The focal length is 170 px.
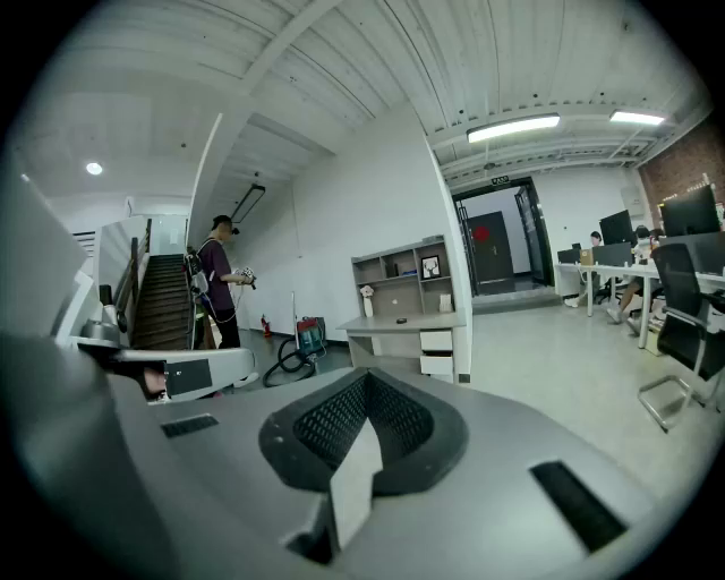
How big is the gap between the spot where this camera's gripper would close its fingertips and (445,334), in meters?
1.057

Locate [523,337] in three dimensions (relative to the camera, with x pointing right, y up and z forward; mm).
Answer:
(2076, -686, 1744)

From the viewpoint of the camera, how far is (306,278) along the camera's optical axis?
2.352 metres

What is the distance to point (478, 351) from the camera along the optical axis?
1.803m

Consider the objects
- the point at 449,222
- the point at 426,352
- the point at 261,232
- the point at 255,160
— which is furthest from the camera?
the point at 261,232

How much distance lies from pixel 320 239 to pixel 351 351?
4.732 ft

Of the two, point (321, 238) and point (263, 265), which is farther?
point (263, 265)

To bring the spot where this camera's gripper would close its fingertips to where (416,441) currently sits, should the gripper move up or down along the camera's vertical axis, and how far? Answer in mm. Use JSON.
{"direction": "down", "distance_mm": 19}

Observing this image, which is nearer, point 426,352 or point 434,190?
point 426,352

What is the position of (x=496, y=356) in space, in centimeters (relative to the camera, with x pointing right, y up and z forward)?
(146.4, -80.4, 158.2)

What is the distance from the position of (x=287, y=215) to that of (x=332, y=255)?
4.075ft

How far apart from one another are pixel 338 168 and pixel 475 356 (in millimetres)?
2807

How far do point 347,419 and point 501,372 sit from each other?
6.380 ft

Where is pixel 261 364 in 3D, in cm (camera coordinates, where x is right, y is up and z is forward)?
(-133.8, -99.3, 183.5)

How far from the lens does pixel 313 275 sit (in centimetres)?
226.5

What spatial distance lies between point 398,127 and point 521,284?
4264 mm

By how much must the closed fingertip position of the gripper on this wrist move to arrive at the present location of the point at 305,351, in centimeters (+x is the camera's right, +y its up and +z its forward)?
(-74.5, -75.0, 181.3)

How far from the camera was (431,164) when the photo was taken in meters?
1.297

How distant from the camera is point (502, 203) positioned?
3420mm

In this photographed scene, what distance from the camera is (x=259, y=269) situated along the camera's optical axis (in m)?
3.166

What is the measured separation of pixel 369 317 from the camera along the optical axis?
1.613 m

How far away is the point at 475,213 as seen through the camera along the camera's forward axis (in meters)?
3.846

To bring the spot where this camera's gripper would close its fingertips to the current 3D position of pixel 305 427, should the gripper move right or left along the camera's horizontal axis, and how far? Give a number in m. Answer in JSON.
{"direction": "left", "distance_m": 0.019}

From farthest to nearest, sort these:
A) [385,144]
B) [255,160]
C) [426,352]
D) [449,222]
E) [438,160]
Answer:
1. [438,160]
2. [255,160]
3. [385,144]
4. [449,222]
5. [426,352]

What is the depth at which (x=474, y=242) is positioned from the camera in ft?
13.720

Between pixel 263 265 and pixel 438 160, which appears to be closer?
pixel 438 160

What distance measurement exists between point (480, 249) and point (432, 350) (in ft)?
14.031
